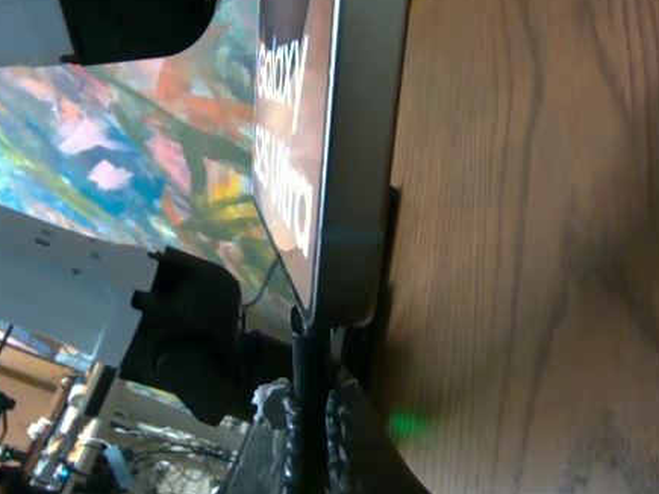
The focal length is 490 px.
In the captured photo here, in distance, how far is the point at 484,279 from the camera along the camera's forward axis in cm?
31.3

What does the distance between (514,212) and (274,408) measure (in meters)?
0.269

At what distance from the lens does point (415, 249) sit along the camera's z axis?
0.397 meters

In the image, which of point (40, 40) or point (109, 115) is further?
point (109, 115)

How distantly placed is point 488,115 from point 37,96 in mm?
1025

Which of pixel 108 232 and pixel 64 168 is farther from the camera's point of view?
pixel 108 232

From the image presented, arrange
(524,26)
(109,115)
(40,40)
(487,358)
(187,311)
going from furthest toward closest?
(109,115)
(524,26)
(187,311)
(487,358)
(40,40)

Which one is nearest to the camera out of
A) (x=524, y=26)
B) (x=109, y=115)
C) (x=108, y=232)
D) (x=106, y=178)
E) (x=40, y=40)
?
(x=40, y=40)

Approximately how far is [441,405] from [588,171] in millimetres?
156

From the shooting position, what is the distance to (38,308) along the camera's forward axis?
0.873 ft

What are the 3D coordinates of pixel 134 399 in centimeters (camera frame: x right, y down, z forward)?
(-54.4, 42.3, 134.3)

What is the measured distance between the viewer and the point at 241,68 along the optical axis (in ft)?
2.830

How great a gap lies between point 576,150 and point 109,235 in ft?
4.766

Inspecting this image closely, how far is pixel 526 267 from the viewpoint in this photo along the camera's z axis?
0.286 m

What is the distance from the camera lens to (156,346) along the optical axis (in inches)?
11.36

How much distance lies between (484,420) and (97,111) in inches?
40.94

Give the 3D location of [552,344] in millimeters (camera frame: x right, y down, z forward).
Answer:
(109, 48, 249)

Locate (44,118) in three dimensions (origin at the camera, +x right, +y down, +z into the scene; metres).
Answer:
(-0.660, -0.297, 1.088)

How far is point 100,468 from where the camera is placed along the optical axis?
124.5cm

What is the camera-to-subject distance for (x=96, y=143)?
112.5 centimetres

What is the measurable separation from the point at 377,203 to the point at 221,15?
82.8cm

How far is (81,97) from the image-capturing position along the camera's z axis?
3.299ft

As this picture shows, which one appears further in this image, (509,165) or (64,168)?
(64,168)
